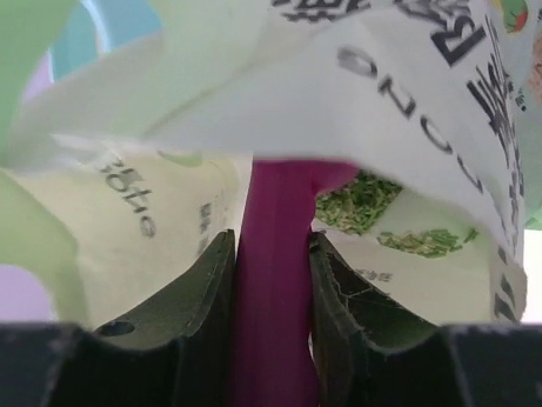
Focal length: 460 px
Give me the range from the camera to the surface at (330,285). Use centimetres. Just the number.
9.8
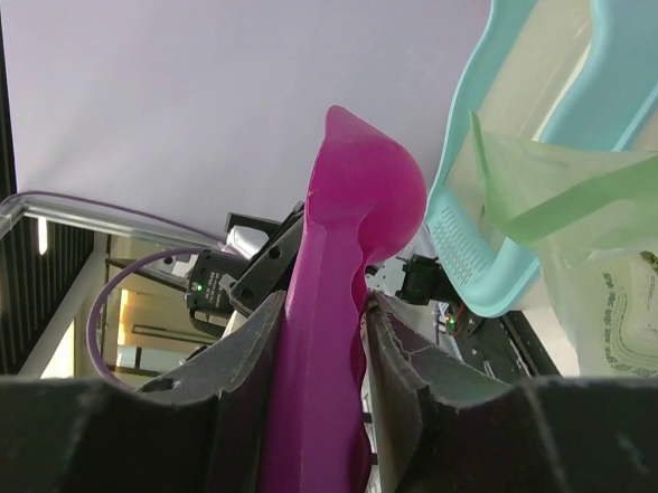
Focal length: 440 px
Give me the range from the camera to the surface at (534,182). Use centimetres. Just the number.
29.2
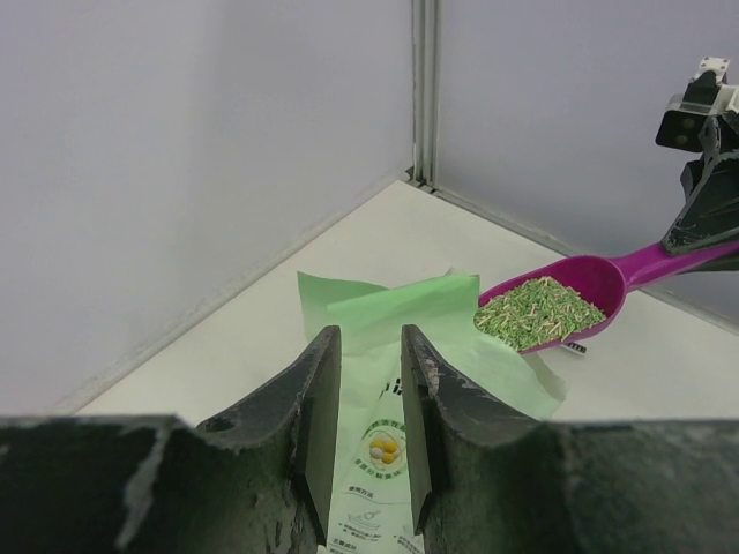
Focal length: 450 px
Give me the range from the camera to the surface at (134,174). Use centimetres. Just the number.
48.8
